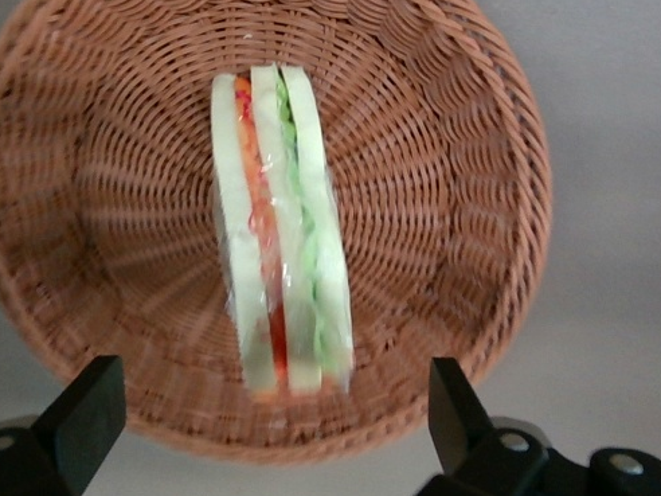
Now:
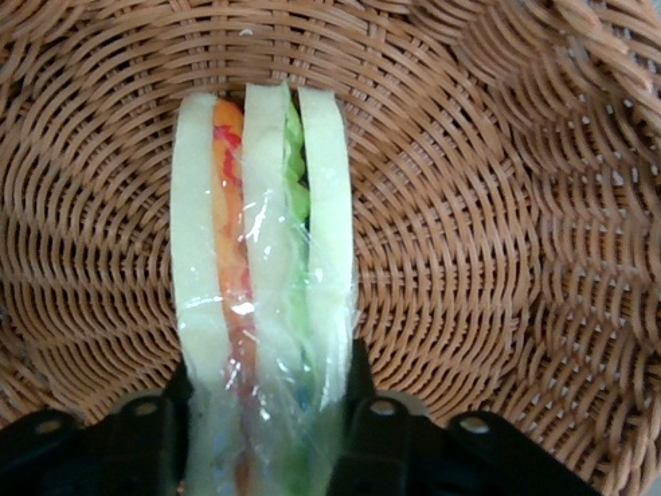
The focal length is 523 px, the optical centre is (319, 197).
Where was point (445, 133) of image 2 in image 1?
[378, 92]
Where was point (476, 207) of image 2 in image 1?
[403, 141]
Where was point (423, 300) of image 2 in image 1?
[375, 208]
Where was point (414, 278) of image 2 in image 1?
[367, 192]
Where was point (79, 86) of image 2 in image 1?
[143, 77]
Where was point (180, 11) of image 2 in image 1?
[206, 26]
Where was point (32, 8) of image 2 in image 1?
[115, 30]
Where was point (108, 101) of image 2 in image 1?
[162, 85]
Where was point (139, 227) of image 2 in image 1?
[183, 169]
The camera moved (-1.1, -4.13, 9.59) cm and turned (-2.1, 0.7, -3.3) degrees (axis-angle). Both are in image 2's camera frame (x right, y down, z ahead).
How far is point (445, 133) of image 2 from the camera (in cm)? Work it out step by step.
Same point in image 1: (378, 92)
Lens distortion: small
With the camera's turn undone = (378, 92) rotated by (2.1, -0.7, 3.3) degrees = (379, 75)
Disparity in x = 379 - 445 = -66 px
Pixels from centre = 379 - 319 = 60 px
Depth = (focal length * move right - pixels from centre * move ahead) / disparity = (523 * (-1.1) - 60 * 9.59) / (-66) = (-575.3 - 575.4) / (-66) = -1150.7 / (-66) = 17.4 cm
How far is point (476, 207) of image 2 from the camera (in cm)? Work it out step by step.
Same point in image 1: (403, 141)
Lens distortion: small
With the camera's turn undone = (403, 141) rotated by (2.1, -0.7, 3.3) degrees = (400, 126)
Disparity in y = 126 - 207 = -81 px
Pixels from centre = 126 - 197 = -71 px
Depth = (focal length * move down - pixels from centre * move ahead) / disparity = (523 * (-4.13) - (-71) * 9.59) / (-81) = (-2159.99 - (-680.89)) / (-81) = -1479.1 / (-81) = 18.3 cm
